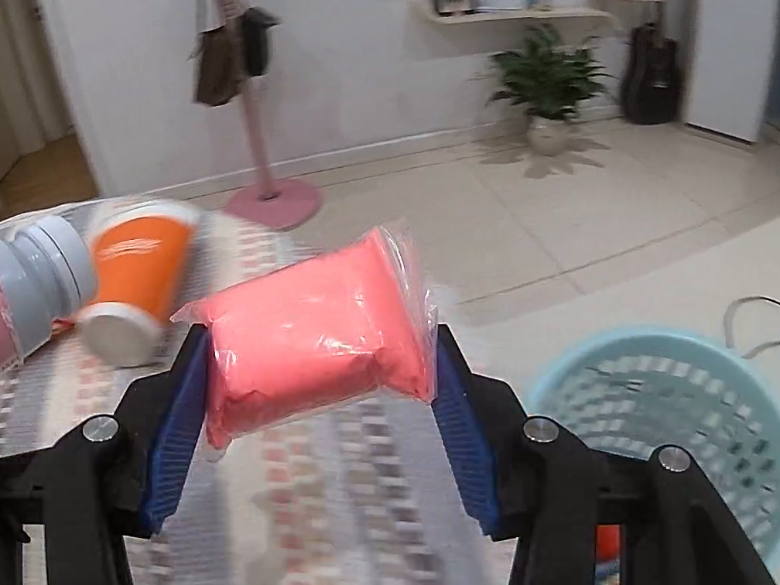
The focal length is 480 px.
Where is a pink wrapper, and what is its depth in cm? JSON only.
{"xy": [339, 326], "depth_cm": 10.6}
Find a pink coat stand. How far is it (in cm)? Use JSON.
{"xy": [275, 203], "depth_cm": 179.2}
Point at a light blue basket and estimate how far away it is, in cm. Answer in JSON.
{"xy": [631, 391], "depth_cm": 36.6}
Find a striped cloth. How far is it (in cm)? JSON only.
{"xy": [322, 577], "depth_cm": 17.0}
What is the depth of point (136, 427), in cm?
7.7
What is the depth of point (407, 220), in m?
1.641
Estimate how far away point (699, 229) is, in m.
1.355
